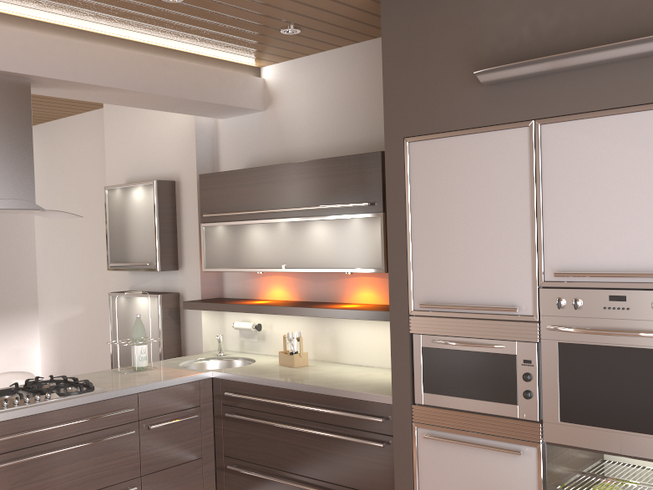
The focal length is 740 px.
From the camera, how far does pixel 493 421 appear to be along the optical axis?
2.94 meters

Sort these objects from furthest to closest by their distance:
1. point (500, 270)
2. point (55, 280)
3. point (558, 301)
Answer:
1. point (55, 280)
2. point (500, 270)
3. point (558, 301)

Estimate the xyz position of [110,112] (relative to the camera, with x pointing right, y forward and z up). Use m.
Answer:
(-1.58, 5.44, 0.97)

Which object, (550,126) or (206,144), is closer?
(550,126)

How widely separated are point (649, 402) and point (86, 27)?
119 inches

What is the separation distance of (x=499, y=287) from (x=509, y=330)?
0.17 m

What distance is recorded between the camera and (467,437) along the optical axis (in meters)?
3.03

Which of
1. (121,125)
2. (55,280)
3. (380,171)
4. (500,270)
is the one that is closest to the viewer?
(500,270)

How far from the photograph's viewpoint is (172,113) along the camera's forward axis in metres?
4.96

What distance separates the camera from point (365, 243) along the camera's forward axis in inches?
146

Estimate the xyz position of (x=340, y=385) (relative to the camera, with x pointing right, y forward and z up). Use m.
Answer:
(0.07, 3.62, -0.69)

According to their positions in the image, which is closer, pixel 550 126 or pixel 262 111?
pixel 550 126

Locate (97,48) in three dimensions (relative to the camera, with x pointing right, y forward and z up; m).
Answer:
(-1.15, 3.73, 0.98)

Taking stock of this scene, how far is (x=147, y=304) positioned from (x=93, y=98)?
150cm

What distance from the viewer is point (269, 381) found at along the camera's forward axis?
384cm

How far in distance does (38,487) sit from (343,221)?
1915 mm

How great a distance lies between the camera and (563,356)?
274 cm

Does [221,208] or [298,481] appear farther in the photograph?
[221,208]

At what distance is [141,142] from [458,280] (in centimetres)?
296

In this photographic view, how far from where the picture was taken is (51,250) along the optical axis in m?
6.36

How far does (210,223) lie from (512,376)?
7.35ft

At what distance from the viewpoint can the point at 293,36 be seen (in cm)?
393

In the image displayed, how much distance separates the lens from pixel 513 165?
9.41 ft
